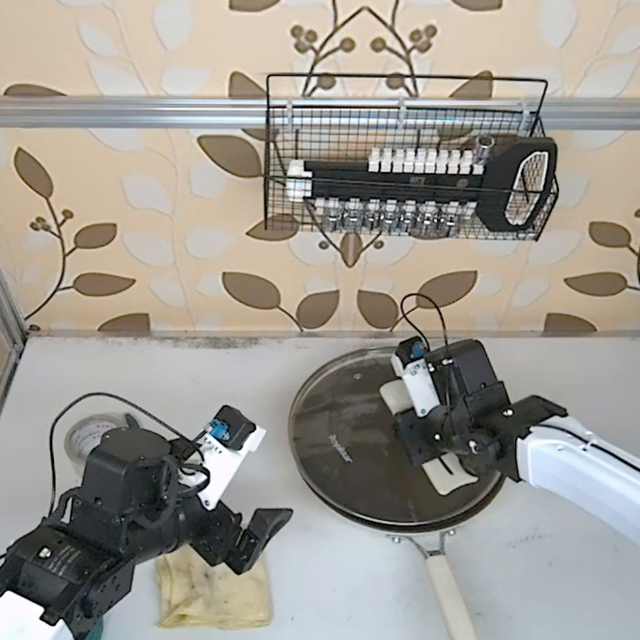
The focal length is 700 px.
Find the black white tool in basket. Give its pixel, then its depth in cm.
(398, 186), 84.7 cm
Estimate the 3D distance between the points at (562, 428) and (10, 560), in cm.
47.5
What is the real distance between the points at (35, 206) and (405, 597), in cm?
79.3
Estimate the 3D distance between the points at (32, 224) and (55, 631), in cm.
79.4
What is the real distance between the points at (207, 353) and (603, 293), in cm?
69.3
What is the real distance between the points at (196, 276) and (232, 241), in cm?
9.6
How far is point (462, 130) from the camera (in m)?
0.937
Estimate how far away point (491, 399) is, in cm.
72.8
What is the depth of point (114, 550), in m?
0.555
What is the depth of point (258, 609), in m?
0.888
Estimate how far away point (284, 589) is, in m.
0.937
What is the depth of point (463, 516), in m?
0.898
